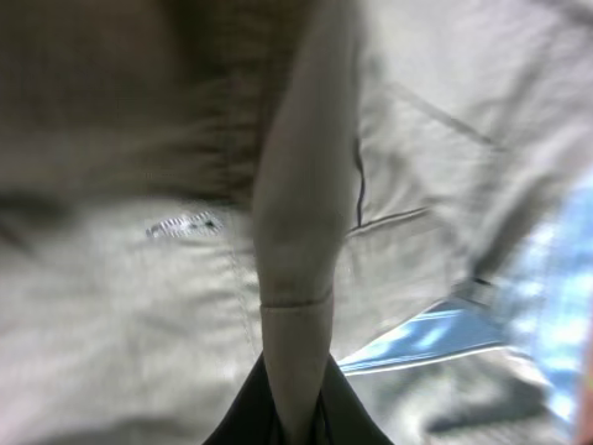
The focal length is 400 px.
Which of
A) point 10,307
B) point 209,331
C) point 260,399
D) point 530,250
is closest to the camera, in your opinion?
point 260,399

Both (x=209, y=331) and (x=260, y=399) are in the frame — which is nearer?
(x=260, y=399)

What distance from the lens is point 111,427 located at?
0.158 metres

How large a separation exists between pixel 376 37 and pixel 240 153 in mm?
67

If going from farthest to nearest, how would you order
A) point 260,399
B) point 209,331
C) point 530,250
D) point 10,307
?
point 530,250 > point 209,331 > point 10,307 > point 260,399

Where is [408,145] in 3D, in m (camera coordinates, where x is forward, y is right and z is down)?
(0.171, 0.048, -0.033)

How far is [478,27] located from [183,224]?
0.139 metres

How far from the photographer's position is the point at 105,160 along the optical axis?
0.139 m

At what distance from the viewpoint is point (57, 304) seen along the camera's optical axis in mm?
144

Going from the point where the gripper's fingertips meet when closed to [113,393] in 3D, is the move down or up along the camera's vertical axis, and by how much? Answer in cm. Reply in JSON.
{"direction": "down", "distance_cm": 3.3}

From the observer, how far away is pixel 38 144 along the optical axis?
13.1cm

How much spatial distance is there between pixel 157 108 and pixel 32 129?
0.131 ft

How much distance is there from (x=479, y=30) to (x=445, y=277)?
0.108 meters

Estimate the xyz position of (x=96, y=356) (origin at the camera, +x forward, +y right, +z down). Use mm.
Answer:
(152, -76, 51)

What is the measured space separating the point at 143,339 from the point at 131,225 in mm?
46

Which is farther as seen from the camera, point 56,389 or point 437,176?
point 437,176

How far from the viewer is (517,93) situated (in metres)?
0.174

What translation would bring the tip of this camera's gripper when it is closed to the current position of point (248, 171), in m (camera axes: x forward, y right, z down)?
(0.059, -0.017, -0.054)

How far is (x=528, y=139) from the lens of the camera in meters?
0.182

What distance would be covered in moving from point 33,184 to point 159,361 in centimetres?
8.1

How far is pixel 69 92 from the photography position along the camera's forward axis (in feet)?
0.425

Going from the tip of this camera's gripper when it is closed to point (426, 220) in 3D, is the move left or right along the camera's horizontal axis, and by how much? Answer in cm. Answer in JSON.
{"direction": "right", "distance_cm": 6.0}

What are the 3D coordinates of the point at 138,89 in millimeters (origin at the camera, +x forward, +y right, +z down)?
(136, -54, -45)

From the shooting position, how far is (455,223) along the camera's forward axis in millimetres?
185

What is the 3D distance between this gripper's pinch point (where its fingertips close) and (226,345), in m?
0.081

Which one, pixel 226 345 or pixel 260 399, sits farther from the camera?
pixel 226 345

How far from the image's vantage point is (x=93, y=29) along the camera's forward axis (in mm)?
125
